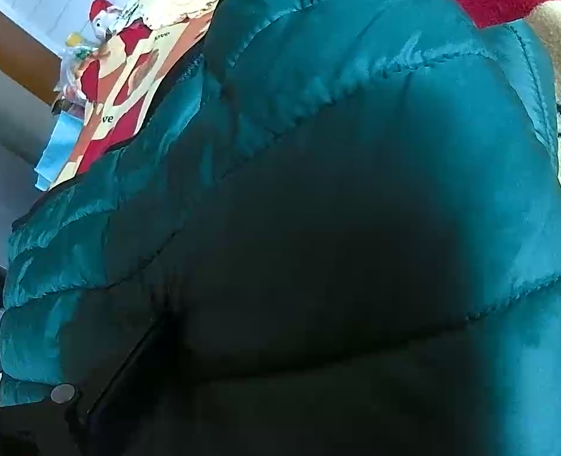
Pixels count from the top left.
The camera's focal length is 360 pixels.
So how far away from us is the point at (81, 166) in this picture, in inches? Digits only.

24.8

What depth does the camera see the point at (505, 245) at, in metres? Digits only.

0.059

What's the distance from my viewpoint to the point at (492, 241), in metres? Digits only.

0.060

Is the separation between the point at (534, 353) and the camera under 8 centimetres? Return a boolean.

True

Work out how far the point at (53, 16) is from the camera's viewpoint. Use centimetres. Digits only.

104.8

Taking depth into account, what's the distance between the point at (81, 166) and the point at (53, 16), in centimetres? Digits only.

96.9

